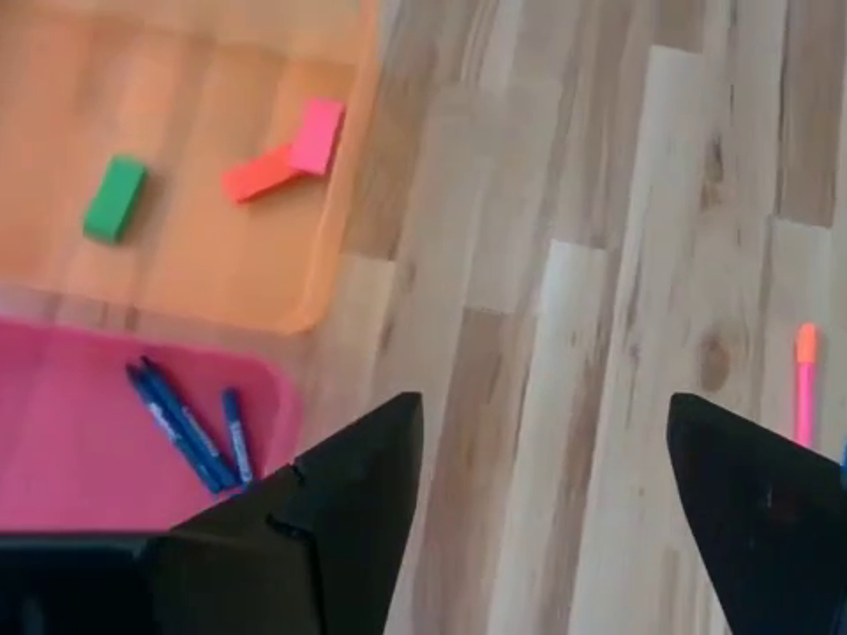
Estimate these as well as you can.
Query: To slide the pink bin at pixel (x=60, y=461) to the horizontal centre of the photo, which way should it move, left or right?
Result: right
Query: After a horizontal flip of the picture, which one should I tell a viewer is the leftmost, the pink-red eraser at pixel (x=314, y=141) or the green eraser at pixel (x=110, y=209)?
Result: the pink-red eraser
